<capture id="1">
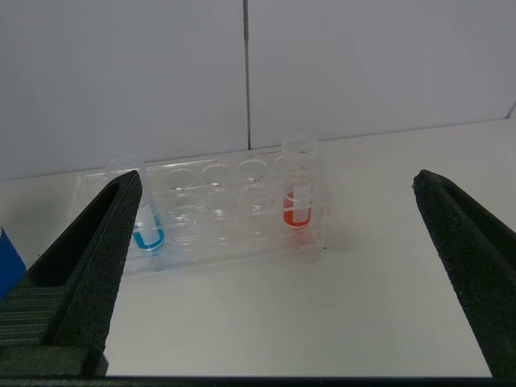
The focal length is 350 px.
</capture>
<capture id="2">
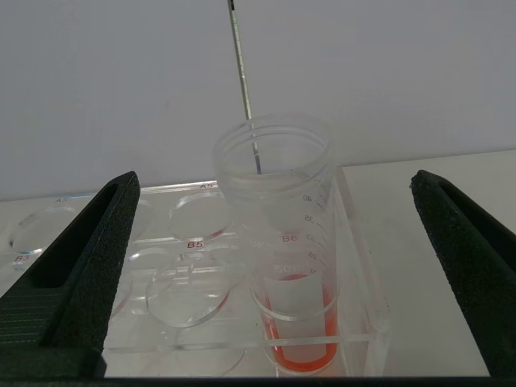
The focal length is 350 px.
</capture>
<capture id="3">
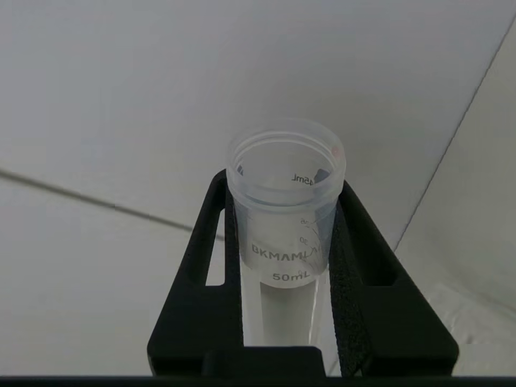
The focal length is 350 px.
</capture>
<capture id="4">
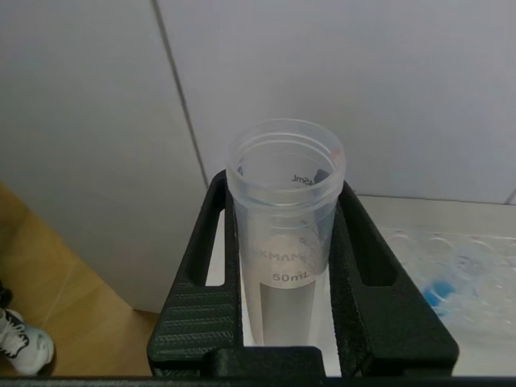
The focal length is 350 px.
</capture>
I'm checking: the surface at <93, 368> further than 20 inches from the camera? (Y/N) Y.
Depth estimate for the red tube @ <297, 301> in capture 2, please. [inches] 4.1
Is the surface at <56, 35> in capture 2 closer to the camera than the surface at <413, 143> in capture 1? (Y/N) Y.
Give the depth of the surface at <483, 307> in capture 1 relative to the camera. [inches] 3.3
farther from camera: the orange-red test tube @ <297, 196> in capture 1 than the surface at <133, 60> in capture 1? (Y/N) N.
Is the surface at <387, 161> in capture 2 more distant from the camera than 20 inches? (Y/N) N.
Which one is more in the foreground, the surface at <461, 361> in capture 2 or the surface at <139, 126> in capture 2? surface at <461, 361> in capture 2
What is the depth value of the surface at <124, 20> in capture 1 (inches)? 13.6
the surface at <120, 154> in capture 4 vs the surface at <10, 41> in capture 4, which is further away surface at <120, 154> in capture 4
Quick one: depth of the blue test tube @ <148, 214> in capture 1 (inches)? 12.2
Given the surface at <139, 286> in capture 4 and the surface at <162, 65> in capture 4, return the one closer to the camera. surface at <162, 65> in capture 4
